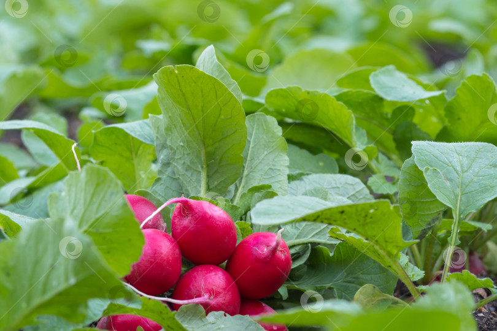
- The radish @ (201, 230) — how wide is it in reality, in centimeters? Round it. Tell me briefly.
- Something like 3 cm.
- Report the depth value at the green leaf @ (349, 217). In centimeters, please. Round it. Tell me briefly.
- Depth: 35 cm.
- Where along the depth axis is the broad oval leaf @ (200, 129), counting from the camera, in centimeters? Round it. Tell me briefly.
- About 41 cm from the camera.
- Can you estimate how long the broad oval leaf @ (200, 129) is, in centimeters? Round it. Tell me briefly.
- I'd say 7 cm.
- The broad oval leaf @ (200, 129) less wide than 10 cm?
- yes
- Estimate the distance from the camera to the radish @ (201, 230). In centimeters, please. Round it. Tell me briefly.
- Close to 37 cm.
